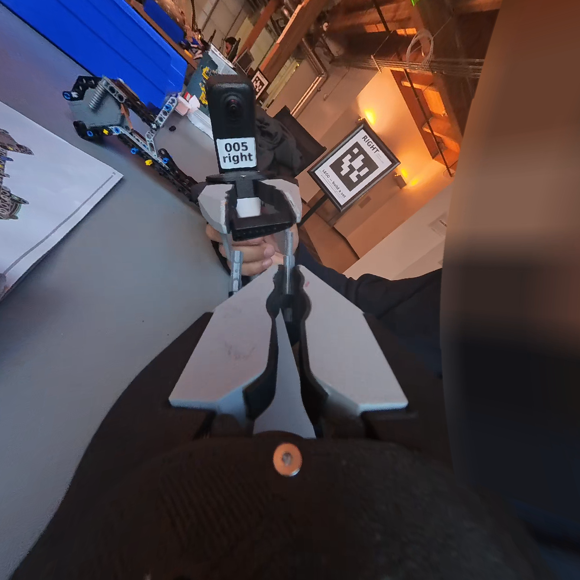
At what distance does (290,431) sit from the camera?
20.0cm

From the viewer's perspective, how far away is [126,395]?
0.215 feet

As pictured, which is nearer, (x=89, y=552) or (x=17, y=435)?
(x=89, y=552)

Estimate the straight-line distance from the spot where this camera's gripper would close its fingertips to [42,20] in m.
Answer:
0.523

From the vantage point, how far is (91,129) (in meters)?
0.256

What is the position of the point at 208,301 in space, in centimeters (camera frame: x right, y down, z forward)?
(-7.7, 1.1, 23.1)

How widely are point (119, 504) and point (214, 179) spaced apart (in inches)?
9.53

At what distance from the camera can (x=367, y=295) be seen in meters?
0.416

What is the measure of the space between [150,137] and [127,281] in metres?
0.196

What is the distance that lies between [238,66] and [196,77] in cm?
178.7

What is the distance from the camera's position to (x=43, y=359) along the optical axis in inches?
4.69

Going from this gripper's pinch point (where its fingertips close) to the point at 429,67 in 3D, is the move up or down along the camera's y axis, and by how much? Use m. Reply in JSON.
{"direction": "up", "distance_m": 3.089}

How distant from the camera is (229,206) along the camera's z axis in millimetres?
162

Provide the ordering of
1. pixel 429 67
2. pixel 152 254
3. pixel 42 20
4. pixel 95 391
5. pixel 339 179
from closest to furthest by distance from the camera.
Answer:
pixel 95 391, pixel 152 254, pixel 42 20, pixel 339 179, pixel 429 67

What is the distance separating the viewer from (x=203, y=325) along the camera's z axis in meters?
0.089

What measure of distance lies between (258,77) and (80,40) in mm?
3306

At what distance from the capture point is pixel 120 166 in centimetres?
27.1

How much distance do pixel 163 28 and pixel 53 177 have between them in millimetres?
2726

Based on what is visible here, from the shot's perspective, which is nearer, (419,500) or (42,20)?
(419,500)

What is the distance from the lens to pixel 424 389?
2.67 inches

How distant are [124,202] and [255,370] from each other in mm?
250

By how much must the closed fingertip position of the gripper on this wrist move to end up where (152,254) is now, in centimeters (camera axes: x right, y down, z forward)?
(-12.4, -1.7, 6.6)

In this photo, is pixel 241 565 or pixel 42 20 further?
pixel 42 20

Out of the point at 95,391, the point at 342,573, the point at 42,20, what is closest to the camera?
the point at 342,573

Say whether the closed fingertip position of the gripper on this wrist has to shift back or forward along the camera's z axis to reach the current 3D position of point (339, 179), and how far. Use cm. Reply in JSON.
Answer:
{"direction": "forward", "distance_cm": 92.3}

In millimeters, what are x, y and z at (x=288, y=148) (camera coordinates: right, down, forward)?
(-5, -693, 1194)

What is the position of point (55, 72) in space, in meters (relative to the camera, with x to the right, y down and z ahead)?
(-0.294, -0.274, 0.306)
